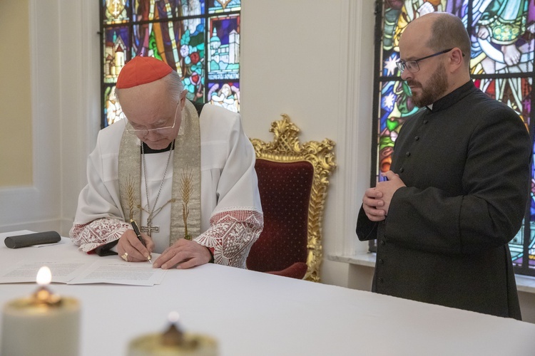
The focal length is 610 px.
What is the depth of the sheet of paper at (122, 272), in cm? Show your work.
Endpoints: (80, 272), (164, 274)
Actual span ≈ 33.0 cm
Apparent span = √((164 − 80)² + (274 − 272)²) = 84 px
Depth = focal length × actual span / apparent span = 610 × 33.0 / 84 = 239.6 cm
